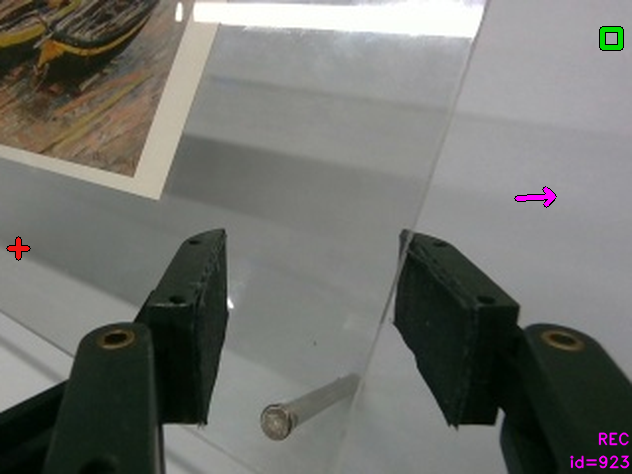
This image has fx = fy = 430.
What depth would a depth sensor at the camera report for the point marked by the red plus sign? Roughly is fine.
~0.23 m
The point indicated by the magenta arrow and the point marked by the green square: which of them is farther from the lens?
The point marked by the green square
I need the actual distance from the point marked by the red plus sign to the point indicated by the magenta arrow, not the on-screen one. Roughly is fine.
~0.27 m
